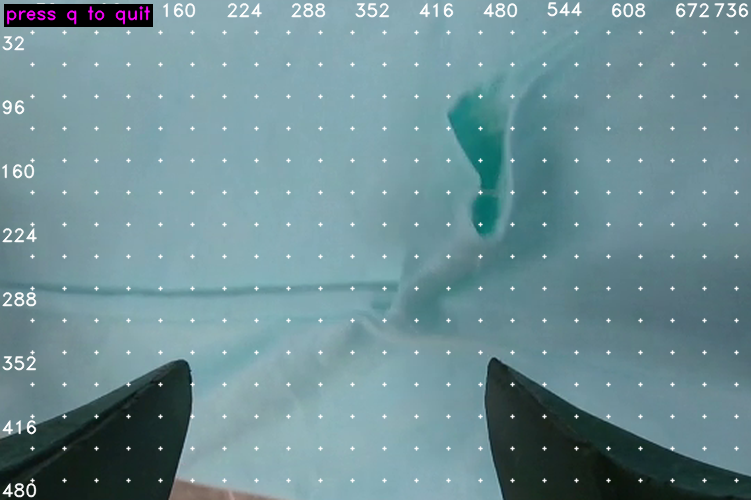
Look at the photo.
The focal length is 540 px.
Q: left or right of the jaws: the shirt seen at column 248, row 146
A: left
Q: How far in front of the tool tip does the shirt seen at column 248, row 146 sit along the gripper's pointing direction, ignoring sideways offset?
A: 10.4 cm
